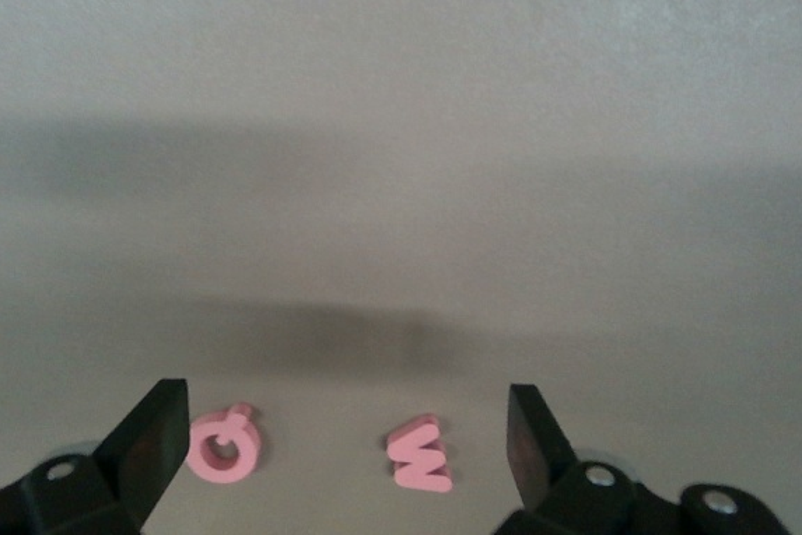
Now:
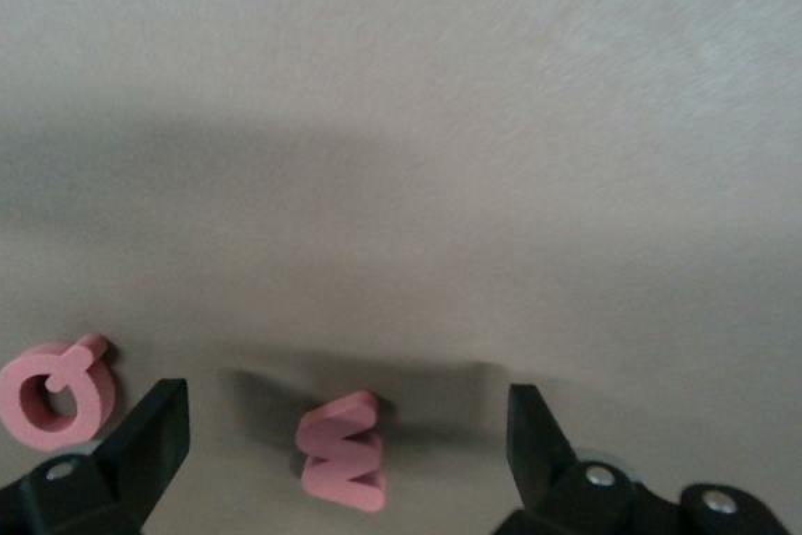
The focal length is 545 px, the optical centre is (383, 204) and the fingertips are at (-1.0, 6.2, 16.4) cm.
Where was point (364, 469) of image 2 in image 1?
[436, 466]
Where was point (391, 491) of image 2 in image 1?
[456, 476]
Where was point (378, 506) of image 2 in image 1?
[448, 487]
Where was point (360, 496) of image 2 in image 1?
[435, 483]
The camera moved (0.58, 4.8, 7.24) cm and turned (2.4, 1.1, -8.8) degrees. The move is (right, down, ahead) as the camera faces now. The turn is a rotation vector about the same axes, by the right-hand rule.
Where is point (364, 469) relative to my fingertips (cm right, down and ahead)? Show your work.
Same point in image 1: (436, 466)
Lens distortion: small
Corrected for the turn = (436, 466) rotated by (-2.4, -1.1, 8.8) degrees = (383, 499)
Disparity in y = 499 - 469 = 30 px
Pixels from centre = 499 - 204 = 295 px
Depth = (focal length × move down - pixels from centre × move ahead) / disparity = (545 × 4.8 - 295 × 7.24) / 30 = (2616 - 2135.8) / 30 = 480.2 / 30 = 16.0 cm
Right of the camera = (x - centre x) × depth / focal length = (364 - 383) × 16.0 / 545 = -0.6 cm
Down from the camera = (y - centre y) × depth / focal length = (469 - 204) × 16.0 / 545 = 7.8 cm
From the fingertips = (right, down, depth) - fingertips = (-0.6, 7.8, 16.0) - (-1.0, 6.2, 16.4) = (0.4, 1.6, -0.4) cm
Between the fingers? maybe
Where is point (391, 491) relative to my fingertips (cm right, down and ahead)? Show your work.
Same point in image 1: (456, 476)
Lens distortion: small, but the shift is too small to rely on once the turn is undone
Depth ≈ 16.6 cm
Right of the camera = (x - centre x) × depth / focal length = (391 - 383) × 16.6 / 545 = 0.2 cm
Down from the camera = (y - centre y) × depth / focal length = (491 - 204) × 16.6 / 545 = 8.7 cm
From the fingertips = (right, down, depth) - fingertips = (0.2, 8.7, 16.6) - (-1.0, 6.2, 16.4) = (1.2, 2.5, 0.2) cm
Between the fingers? no
